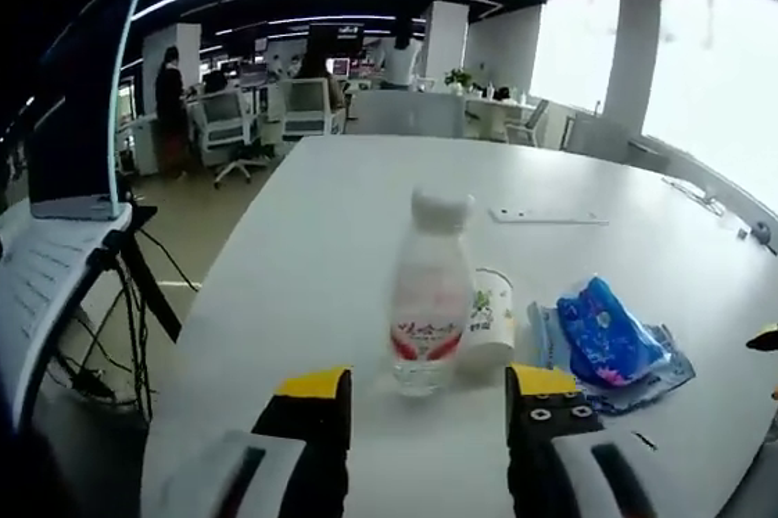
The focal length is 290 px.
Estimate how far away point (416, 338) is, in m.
0.173
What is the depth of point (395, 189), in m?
0.575
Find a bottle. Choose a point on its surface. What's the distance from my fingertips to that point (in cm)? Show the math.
Where the fingertips would meet: at (423, 355), depth ≈ 12.4 cm
Bottle: at (434, 273), depth ≈ 15.5 cm
Ahead = object depth - fingertip depth = 15.5 - 12.4 = 3.1 cm
Right of the fingertips ≈ 0.6 cm
Down from the fingertips ≈ -3.4 cm
Distance = √(ahead² + right² + down²) = √(3.1² + 0.6² + (-3.4)²) = 4.6 cm
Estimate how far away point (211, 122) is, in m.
1.921
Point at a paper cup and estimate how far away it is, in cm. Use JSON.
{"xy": [490, 334], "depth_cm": 22.5}
